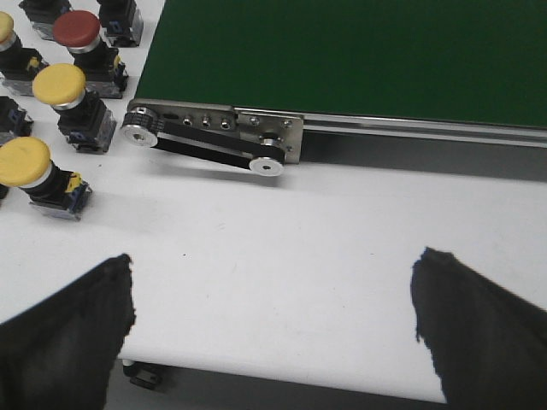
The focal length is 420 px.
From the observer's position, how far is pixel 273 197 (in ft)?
1.147

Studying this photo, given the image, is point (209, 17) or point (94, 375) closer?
point (94, 375)

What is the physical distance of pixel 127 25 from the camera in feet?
1.325

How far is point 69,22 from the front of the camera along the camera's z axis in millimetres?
340

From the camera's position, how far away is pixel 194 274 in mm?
323

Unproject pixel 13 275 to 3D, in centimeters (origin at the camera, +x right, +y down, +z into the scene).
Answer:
(-20.2, 6.9, 32.7)

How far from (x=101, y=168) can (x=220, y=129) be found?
0.122 m

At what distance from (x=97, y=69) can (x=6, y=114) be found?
0.269ft

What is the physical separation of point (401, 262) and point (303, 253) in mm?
74

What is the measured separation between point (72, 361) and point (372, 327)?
258 millimetres

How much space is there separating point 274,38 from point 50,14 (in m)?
0.227

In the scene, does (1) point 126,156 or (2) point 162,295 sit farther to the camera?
(1) point 126,156

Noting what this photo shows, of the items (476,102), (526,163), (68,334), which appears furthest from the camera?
(526,163)

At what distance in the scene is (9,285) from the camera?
0.324 metres

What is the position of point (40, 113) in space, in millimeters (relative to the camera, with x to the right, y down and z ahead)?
(-218, -68, 394)

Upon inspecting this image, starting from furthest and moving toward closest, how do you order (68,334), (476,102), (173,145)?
(173,145)
(476,102)
(68,334)

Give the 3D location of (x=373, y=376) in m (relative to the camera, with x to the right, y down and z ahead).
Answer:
(0.067, 0.129, 0.287)

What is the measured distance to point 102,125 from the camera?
0.360 meters

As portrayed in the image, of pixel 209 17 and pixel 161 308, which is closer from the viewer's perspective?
pixel 161 308

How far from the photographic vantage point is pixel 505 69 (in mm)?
311

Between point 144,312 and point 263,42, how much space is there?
0.226 meters

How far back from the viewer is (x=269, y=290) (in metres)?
0.315

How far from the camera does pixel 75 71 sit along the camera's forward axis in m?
0.318
